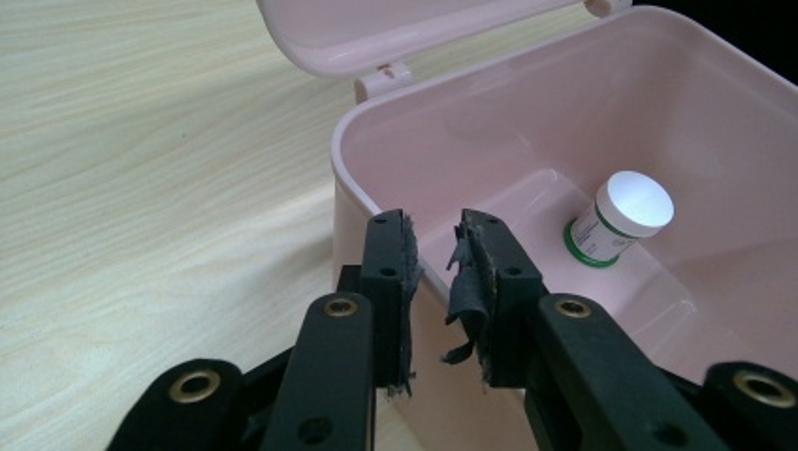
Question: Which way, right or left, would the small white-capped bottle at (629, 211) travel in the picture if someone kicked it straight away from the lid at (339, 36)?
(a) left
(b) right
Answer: b

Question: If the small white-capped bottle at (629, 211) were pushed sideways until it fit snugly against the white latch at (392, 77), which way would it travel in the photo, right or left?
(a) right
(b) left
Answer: b

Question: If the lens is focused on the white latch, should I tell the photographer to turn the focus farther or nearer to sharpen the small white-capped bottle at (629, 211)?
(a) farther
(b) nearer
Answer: a

